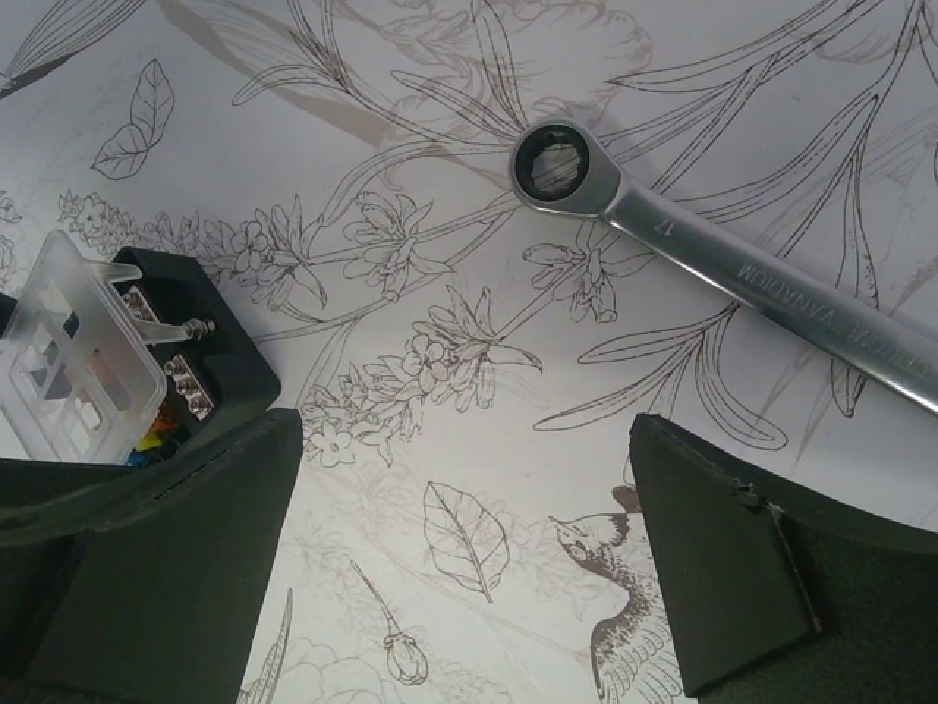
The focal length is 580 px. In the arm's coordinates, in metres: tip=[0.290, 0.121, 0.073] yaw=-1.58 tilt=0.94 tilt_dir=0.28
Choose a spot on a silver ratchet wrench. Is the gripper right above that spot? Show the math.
Silver ratchet wrench: pixel (890, 352)
Spot straight below the gripper: (526, 405)
Gap right in the picture ≈ 0.112 m
Gap up in the picture ≈ 0.018 m
Picture right, in the arm's axes = (cos(yaw), sin(yaw)) = (cos(-1.58), sin(-1.58)) = (-0.009, -1.000)
Picture up, in the arm's axes = (-sin(yaw), cos(yaw)) = (1.000, -0.009)
Move = gap right × picture right + gap up × picture up = 0.112 × (-0.009, -1.000) + 0.018 × (1.000, -0.009) = (0.017, -0.112) m
New position = tip + move = (0.290, 0.121) + (0.017, -0.112) = (0.307, 0.009) m
Length of the move = √(0.017² + (-0.112)²) = 0.113 m
Lined up (within 0.02 m)? 0.113 ≥ 0.02, so no
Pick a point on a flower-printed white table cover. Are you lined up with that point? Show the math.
Flower-printed white table cover: pixel (466, 345)
Spot straight below the gripper: (526, 405)
Gap right in the picture ≈ -0.023 m
Gap up in the picture ≈ 0.023 m
Picture right, in the arm's axes = (cos(yaw), sin(yaw)) = (cos(-1.58), sin(-1.58)) = (-0.009, -1.000)
Picture up, in the arm's axes = (-sin(yaw), cos(yaw)) = (1.000, -0.009)
Move = gap right × picture right + gap up × picture up = -0.023 × (-0.009, -1.000) + 0.023 × (1.000, -0.009) = (0.023, 0.023) m
New position = tip + move = (0.290, 0.121) + (0.023, 0.023) = (0.313, 0.144) m
Length of the move = √(0.023² + 0.023²) = 0.033 m
Lined up (within 0.02 m)? 0.033 ≥ 0.02, so no
